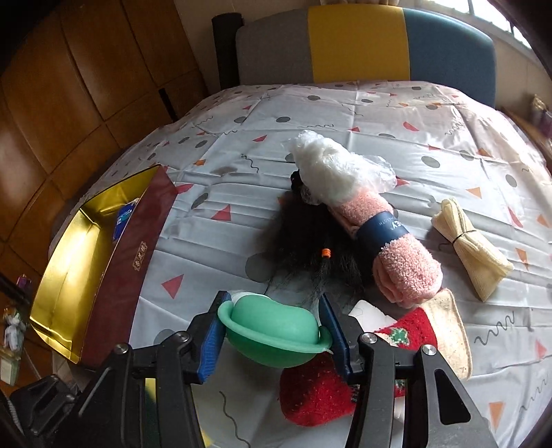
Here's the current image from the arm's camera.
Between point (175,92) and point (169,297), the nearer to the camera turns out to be point (169,297).
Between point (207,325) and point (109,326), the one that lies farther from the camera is point (109,326).
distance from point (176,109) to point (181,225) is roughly 1.205 m
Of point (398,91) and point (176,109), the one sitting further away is point (176,109).
